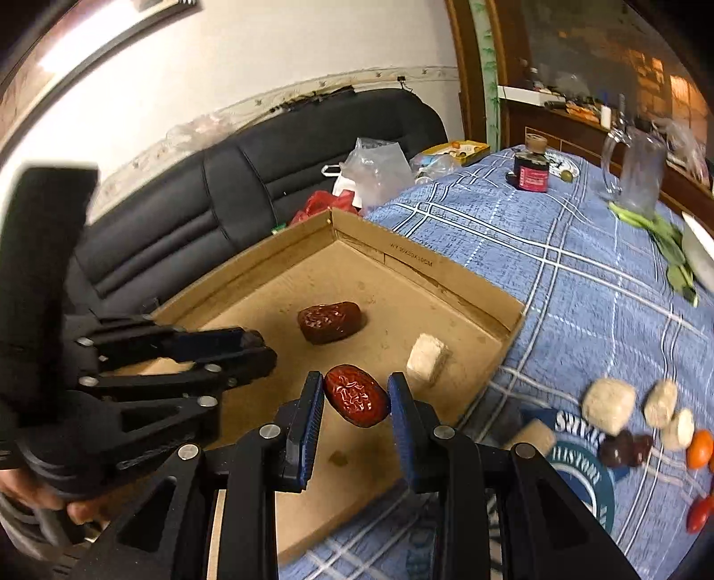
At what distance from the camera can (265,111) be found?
0.90 metres

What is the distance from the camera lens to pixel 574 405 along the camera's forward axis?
13.0 cm

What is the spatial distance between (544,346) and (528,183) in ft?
0.92

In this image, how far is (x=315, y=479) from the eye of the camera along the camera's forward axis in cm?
13.3

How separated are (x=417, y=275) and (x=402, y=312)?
3.7 centimetres

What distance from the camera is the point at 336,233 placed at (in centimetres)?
27.9

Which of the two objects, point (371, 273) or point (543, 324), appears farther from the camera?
point (371, 273)

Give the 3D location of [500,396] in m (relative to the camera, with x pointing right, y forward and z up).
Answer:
(0.095, 0.152, -0.057)

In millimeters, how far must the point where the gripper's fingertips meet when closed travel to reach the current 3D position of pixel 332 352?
62

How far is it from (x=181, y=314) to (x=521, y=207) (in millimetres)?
363

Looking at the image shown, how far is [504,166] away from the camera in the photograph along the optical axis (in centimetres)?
36.9

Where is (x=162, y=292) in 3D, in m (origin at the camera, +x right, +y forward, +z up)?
(-0.685, 0.815, 0.054)

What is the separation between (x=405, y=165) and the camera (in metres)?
0.70

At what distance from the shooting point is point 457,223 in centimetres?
27.8

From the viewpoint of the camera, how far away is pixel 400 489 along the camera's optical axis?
4.99 inches

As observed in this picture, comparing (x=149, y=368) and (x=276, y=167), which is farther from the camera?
(x=276, y=167)

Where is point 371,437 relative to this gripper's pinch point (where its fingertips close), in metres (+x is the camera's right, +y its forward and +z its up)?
(0.010, 0.017, -0.039)

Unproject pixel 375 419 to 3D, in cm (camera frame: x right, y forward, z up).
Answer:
(0.9, 10.7, -4.6)

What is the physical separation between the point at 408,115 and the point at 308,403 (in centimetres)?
125.6

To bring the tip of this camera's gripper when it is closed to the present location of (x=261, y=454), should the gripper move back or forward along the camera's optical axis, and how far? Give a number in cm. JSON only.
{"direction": "back", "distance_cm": 6.4}

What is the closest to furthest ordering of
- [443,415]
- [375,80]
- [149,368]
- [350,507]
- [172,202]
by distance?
[350,507] → [443,415] → [149,368] → [172,202] → [375,80]

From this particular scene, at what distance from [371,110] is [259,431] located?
1.19m

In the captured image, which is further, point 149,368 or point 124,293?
point 124,293

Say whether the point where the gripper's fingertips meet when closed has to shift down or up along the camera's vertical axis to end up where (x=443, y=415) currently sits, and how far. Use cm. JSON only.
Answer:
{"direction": "down", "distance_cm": 2.8}

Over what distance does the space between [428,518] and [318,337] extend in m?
0.14

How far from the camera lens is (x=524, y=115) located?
0.74 m

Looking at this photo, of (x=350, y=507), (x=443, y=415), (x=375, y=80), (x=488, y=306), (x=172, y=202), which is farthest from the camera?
(x=375, y=80)
